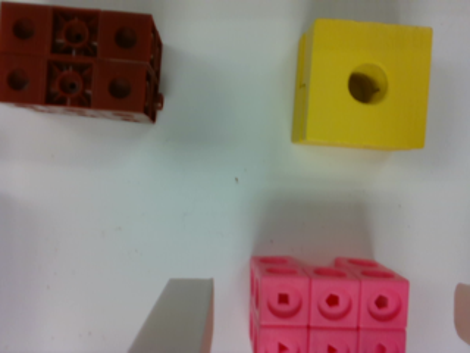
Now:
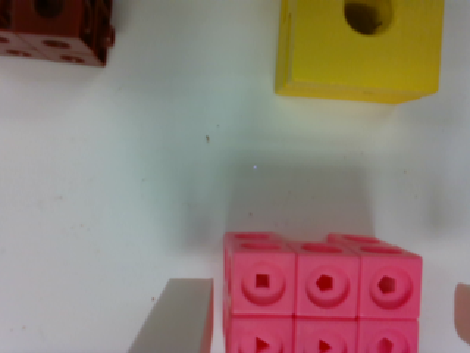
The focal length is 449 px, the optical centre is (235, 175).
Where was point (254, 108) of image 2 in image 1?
[275, 154]
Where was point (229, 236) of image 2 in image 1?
[255, 260]
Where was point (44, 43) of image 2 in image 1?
[114, 114]
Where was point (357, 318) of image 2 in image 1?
[358, 328]
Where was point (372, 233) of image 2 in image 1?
[372, 256]
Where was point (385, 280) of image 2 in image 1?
[380, 298]
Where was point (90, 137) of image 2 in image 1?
[143, 179]
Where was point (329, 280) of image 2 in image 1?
[336, 298]
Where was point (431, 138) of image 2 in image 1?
[421, 178]
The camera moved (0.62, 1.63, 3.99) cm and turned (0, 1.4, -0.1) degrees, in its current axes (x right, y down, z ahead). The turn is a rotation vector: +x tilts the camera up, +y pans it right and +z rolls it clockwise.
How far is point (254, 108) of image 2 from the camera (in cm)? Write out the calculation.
Match in image 1: (275, 154)
Lens distortion: small
Corrected for the turn = (275, 154) rotated by (0, -1.4, 0.1) degrees = (264, 154)
Disparity in y = 154 - 108 = 46 px
Pixels from centre = 154 - 175 = -21 px
Depth = (focal length * move down - pixels from centre * move ahead) / disparity = (449 * 1.63 - (-21) * 3.99) / 46 = (731.87 - (-83.79)) / 46 = 815.66 / 46 = 17.7 cm
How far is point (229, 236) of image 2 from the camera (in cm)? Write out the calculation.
Match in image 1: (255, 260)
Lens distortion: small
Corrected for the turn = (255, 260) rotated by (0, -1.4, 0.1) degrees = (244, 260)
Disparity in y = 260 - 236 = 24 px
Pixels from centre = 260 - 175 = 85 px
Depth = (focal length * move down - pixels from centre * move ahead) / disparity = (449 * 1.63 - 85 * 3.99) / 24 = (731.87 - 339.15) / 24 = 392.72 / 24 = 16.4 cm
